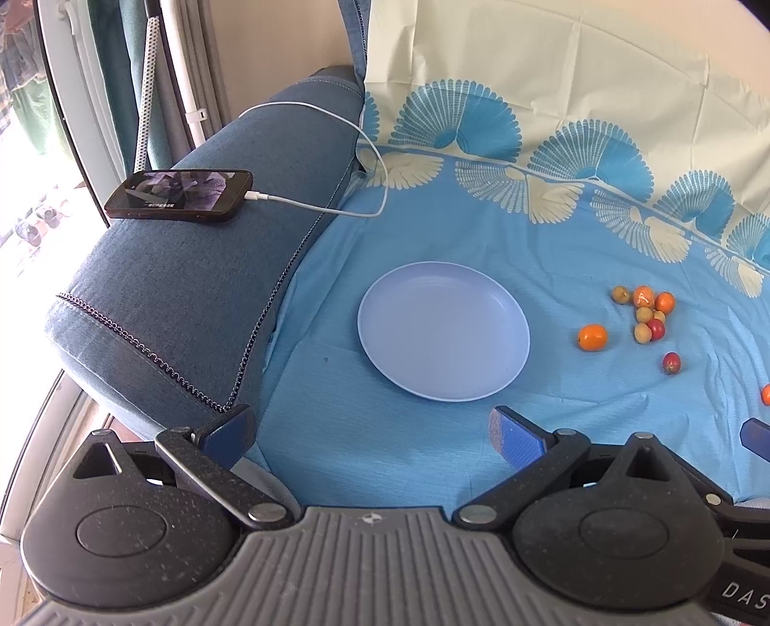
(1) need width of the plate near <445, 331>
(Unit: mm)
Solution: 192 mm
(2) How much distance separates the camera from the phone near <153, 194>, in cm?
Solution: 29.3 cm
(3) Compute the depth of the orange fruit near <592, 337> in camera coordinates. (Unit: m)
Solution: 0.375 m
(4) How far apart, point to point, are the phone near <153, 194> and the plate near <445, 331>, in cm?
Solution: 34.7 cm
